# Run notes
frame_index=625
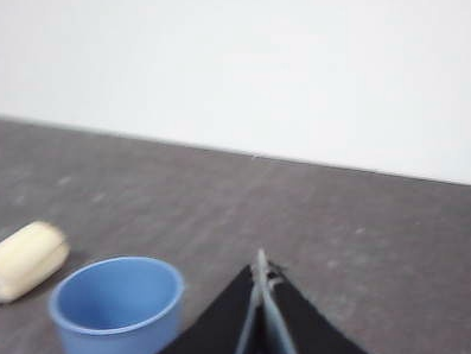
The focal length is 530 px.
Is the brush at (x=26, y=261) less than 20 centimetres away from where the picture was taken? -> No
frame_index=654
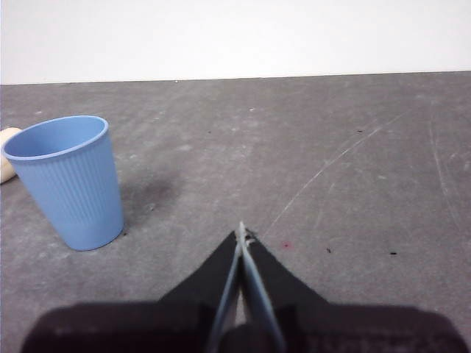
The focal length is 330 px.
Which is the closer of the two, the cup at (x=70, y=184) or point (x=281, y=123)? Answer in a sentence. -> Measured from the camera, the closer of the cup at (x=70, y=184) and point (x=281, y=123) is the cup at (x=70, y=184).
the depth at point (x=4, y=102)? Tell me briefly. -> Point (x=4, y=102) sits 69.0 centimetres from the camera.
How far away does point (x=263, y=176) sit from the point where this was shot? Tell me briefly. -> Point (x=263, y=176) lies at roughly 39.7 centimetres from the camera.
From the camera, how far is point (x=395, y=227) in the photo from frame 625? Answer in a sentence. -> Point (x=395, y=227) in the photo from frame 625 sits 63.6 centimetres from the camera.
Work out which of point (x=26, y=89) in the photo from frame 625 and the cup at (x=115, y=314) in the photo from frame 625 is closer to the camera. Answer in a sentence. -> Looking at point (x=26, y=89) in the photo from frame 625 and the cup at (x=115, y=314) in the photo from frame 625, what sits nearer the lens is the cup at (x=115, y=314) in the photo from frame 625.
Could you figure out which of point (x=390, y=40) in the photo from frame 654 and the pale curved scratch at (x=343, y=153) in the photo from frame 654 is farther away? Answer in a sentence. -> Comparing point (x=390, y=40) in the photo from frame 654 with the pale curved scratch at (x=343, y=153) in the photo from frame 654, the object at greater depth is point (x=390, y=40) in the photo from frame 654.
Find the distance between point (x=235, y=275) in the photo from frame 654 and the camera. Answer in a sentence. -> Looking through the camera, point (x=235, y=275) in the photo from frame 654 is about 9.2 centimetres away.
